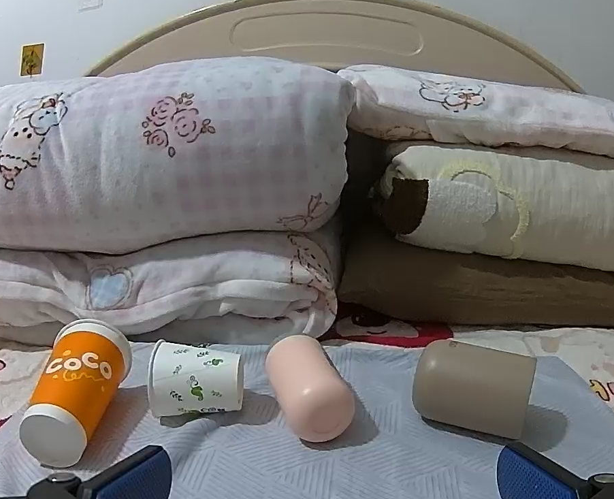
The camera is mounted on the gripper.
Question: If you measured straight from point [197, 205] to point [403, 318] with a ruler, what would you get?
(A) 33 cm
(B) 150 cm
(C) 71 cm
Answer: (A)

Question: If you measured straight from point [250, 492] to point [105, 340] with a ruler, what would you get?
(A) 7 cm
(B) 12 cm
(C) 21 cm
(D) 35 cm
Answer: (C)

Question: If you measured straight from point [267, 466] to point [470, 87] with a ruler, what would you get?
(A) 131 cm
(B) 88 cm
(C) 196 cm
(D) 59 cm
Answer: (D)

Question: the camera and point [403, 318] more than 100 cm apart?
(A) No
(B) Yes
Answer: (A)

